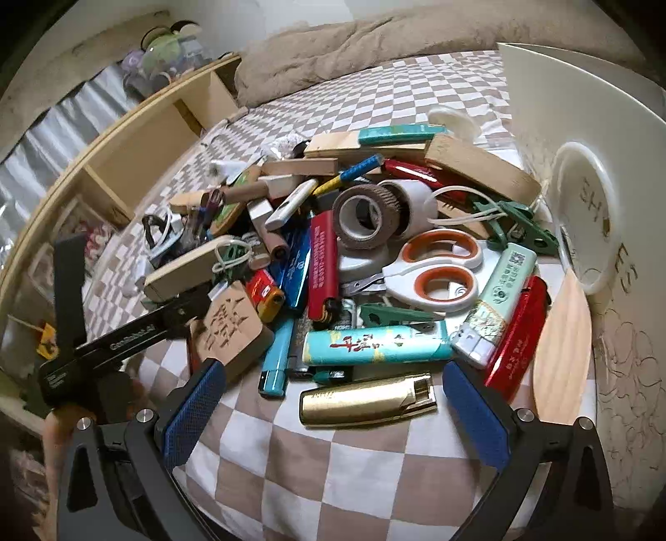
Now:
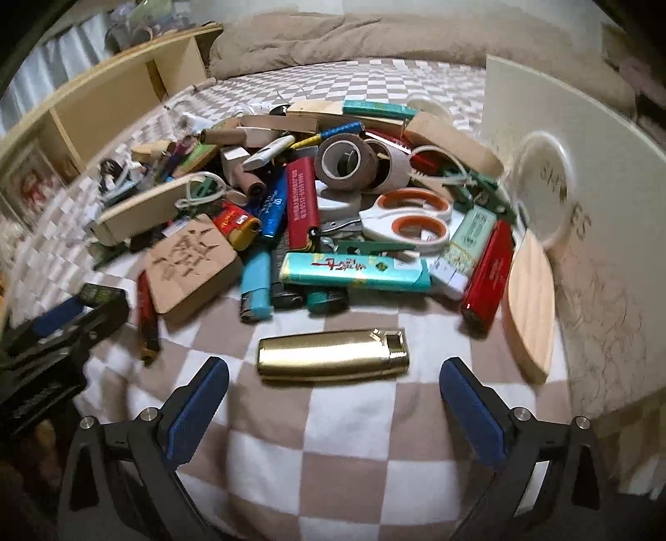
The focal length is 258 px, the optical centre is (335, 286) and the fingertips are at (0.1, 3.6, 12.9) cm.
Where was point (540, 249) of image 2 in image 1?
[582, 294]
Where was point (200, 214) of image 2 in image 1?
[234, 280]
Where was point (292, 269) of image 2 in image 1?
[312, 352]
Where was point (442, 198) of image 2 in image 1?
[472, 237]
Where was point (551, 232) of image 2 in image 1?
[593, 278]
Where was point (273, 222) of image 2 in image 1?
[296, 290]
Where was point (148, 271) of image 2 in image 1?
[194, 339]
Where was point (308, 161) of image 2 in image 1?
[329, 216]
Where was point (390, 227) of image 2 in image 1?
[412, 287]
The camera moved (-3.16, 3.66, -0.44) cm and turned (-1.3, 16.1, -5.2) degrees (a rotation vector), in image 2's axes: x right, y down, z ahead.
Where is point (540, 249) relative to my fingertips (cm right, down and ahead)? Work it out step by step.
In image 1: (582, 294)
Lens distortion: too large to triangulate
Estimated depth ≈ 12.6 cm
Right of the camera ≈ 13.3 cm
Down from the camera ≈ -2.4 cm
From the fingertips = (right, down, depth) - fingertips = (13.3, -2.4, 12.6) - (0.1, 3.6, 12.9) = (13.2, -6.0, -0.3) cm
Is that point where the fingertips would close? no
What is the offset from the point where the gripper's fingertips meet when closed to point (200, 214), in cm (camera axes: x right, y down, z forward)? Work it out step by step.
In image 1: (234, 280)
Lens distortion: too large to triangulate
Estimated depth ≈ 18.6 cm
Right of the camera ≈ -11.2 cm
Down from the camera ≈ -6.0 cm
From the fingertips = (right, down, depth) - fingertips = (-11.2, -6.0, 18.6) - (0.1, 3.6, 12.9) = (-11.3, -9.6, 5.7) cm
Is that point where the fingertips would close? no
